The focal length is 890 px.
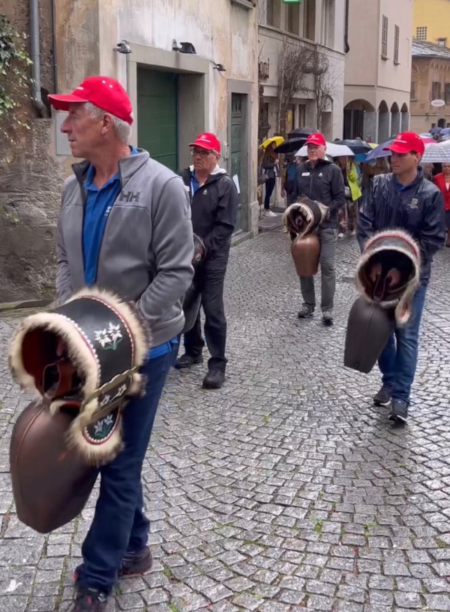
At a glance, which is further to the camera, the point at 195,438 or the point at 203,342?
the point at 203,342

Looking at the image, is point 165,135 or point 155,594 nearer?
point 155,594

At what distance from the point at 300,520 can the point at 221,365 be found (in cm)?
242

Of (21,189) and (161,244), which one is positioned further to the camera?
(21,189)

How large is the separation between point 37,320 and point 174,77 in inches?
423

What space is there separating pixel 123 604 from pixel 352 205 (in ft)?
44.1

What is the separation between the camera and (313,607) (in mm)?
3365

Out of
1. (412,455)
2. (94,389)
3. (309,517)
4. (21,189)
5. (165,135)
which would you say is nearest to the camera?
(94,389)

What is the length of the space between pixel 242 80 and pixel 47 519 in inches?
524

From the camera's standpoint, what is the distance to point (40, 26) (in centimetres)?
929

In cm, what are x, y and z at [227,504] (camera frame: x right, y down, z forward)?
(1, 95, 427)

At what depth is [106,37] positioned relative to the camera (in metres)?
9.46

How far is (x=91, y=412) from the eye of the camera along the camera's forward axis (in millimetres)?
2673

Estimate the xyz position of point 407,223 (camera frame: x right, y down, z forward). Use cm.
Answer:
(114, -52, 553)

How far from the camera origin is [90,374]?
8.58ft

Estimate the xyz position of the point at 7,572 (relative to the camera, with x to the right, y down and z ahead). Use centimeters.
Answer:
(-87, 107, 357)

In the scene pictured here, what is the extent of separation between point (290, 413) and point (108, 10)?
5623 mm

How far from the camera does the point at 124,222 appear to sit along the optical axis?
2994mm

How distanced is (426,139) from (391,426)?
14370mm

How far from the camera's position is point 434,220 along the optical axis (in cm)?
545

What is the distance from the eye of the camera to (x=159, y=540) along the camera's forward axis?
3.89 m

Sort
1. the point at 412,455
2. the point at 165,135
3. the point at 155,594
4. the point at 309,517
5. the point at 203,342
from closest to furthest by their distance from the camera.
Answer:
the point at 155,594, the point at 309,517, the point at 412,455, the point at 203,342, the point at 165,135

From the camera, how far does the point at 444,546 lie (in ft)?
12.7
